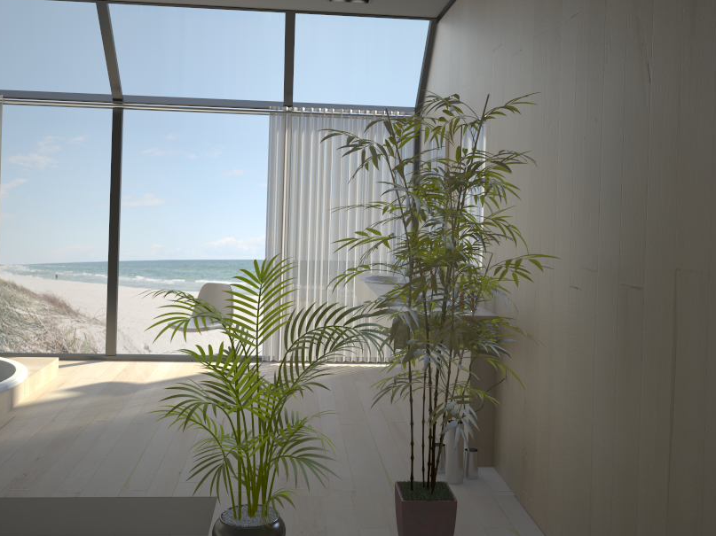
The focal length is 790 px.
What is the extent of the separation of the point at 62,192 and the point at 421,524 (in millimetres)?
14381

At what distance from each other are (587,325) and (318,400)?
284 centimetres

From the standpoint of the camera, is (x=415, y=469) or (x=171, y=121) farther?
(x=171, y=121)

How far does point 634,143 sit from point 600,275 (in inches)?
19.7

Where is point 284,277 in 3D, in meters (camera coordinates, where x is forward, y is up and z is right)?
(6.46, -0.08, -0.60)

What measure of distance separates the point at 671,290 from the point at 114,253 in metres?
5.07

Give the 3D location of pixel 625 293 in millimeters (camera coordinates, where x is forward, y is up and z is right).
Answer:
(2510, -81, 854)

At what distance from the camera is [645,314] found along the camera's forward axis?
7.78ft

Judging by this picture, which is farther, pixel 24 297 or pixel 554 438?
pixel 24 297

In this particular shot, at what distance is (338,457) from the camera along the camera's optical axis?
4181mm

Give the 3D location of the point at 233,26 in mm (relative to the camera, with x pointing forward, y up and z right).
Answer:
(16281, 5114, -2627)

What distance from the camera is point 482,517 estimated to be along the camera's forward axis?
3.44 metres

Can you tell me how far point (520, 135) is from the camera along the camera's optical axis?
12.0ft

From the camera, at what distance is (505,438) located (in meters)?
3.88

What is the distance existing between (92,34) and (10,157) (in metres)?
2.95

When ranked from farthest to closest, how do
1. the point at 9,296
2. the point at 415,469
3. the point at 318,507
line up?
the point at 9,296, the point at 415,469, the point at 318,507

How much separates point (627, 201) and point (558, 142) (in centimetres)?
71

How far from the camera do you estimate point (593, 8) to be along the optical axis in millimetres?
2780

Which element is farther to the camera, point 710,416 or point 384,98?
point 384,98

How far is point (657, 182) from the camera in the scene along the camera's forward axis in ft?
7.51

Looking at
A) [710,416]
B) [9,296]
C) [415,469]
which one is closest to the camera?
[710,416]

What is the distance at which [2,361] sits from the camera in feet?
18.3

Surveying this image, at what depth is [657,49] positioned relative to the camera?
2283mm
